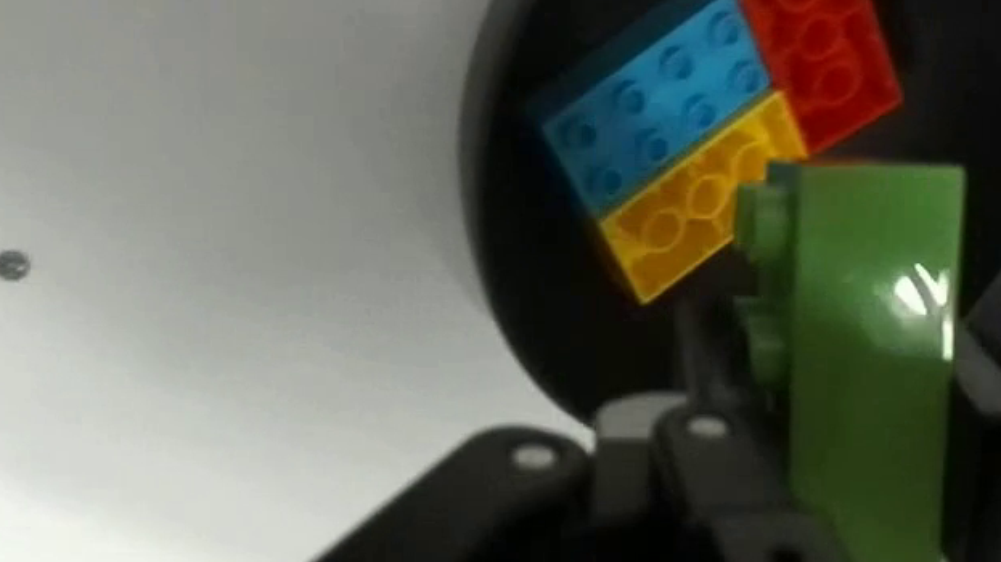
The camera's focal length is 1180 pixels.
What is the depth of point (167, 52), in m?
0.286
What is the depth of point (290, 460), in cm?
34.9
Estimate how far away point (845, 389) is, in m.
0.150
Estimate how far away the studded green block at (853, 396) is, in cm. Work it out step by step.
True size ~ 2.3 cm
Opposite edges: (767, 391), (948, 402)
Size in the image = sqrt((948 - 767)**2 + (402 - 391)**2) = 181 px
Distance = focal length * true size / size in the image = 1180 * 2.3 / 181 = 15.0 cm
